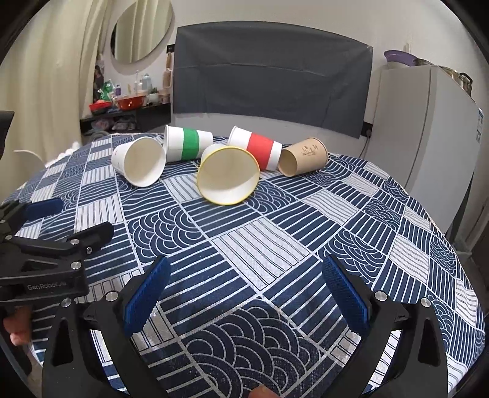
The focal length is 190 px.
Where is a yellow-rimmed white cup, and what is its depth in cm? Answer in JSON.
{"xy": [228, 174], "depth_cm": 23.0}
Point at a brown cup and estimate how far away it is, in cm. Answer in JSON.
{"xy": [308, 155], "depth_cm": 30.5}
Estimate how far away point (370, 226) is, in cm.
22.2
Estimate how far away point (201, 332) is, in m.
0.105
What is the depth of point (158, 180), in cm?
27.7
